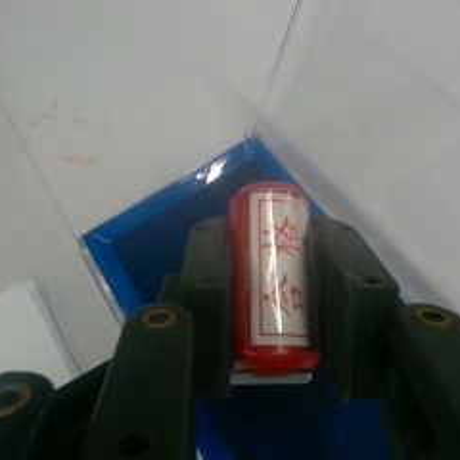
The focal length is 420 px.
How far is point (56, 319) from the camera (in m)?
0.17
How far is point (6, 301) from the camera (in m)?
0.17
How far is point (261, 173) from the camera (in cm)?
17.1
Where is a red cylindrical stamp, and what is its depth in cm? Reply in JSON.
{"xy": [275, 349], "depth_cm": 8.3}
